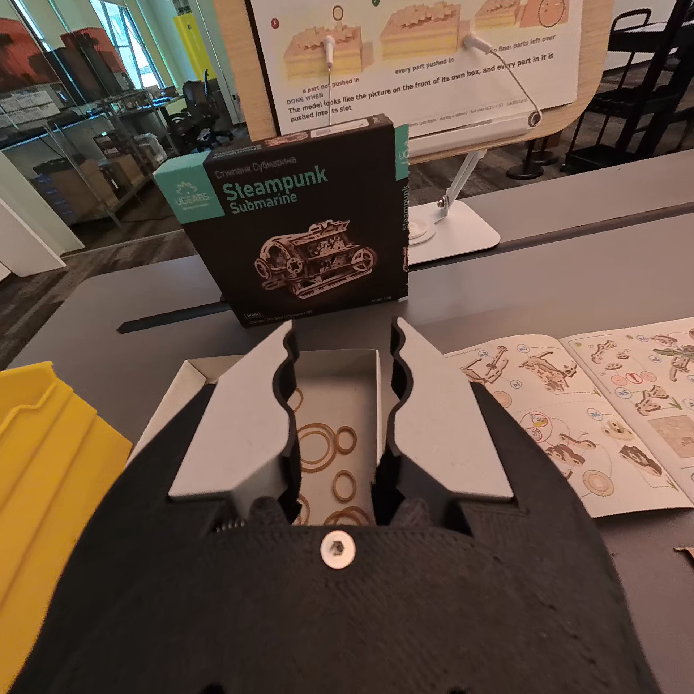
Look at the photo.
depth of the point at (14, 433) 6.5 inches
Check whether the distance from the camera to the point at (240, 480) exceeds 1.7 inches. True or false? true
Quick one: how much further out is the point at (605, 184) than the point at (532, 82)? 7.1 inches
